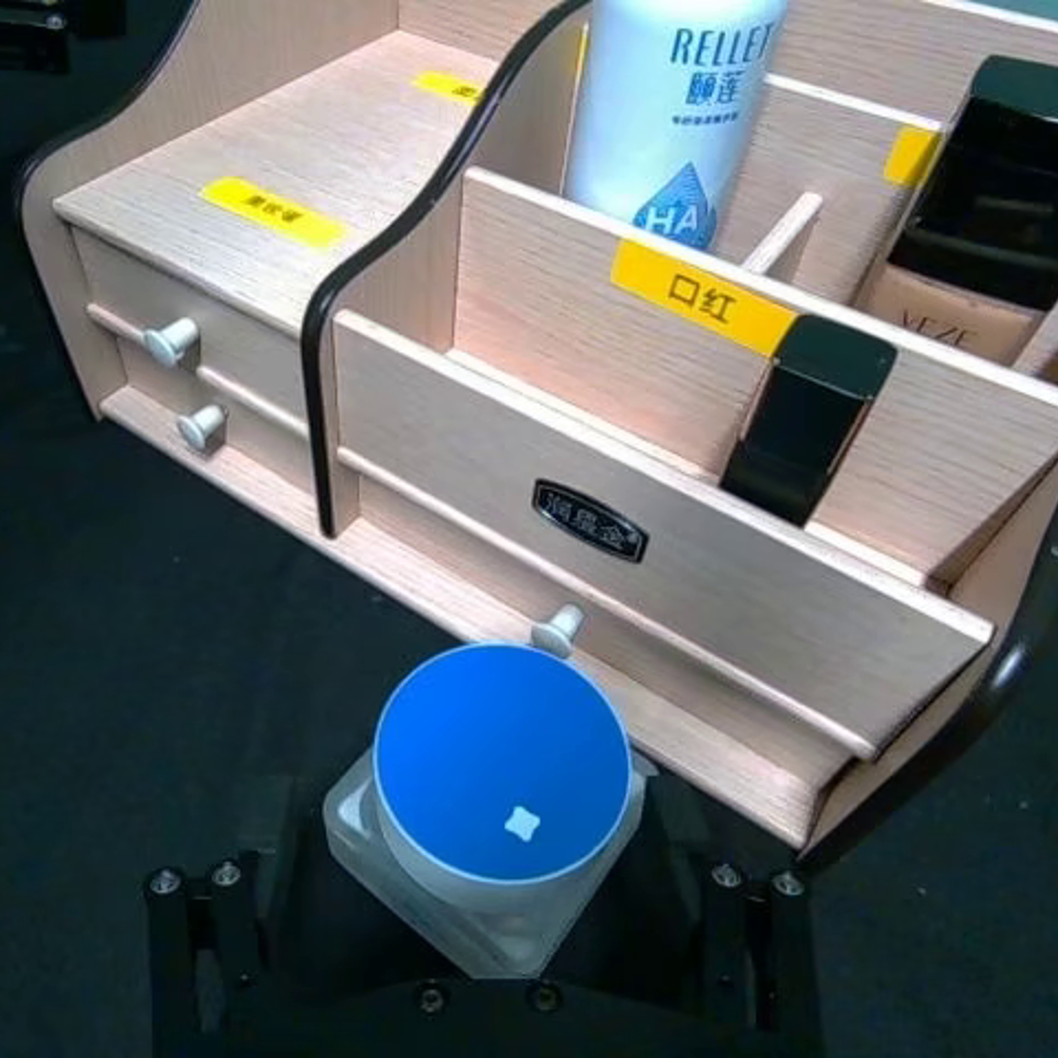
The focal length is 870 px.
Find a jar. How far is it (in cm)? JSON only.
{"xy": [503, 787], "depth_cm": 17.5}
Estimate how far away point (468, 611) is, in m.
0.261
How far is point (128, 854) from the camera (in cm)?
21.8
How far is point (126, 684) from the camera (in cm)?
24.9
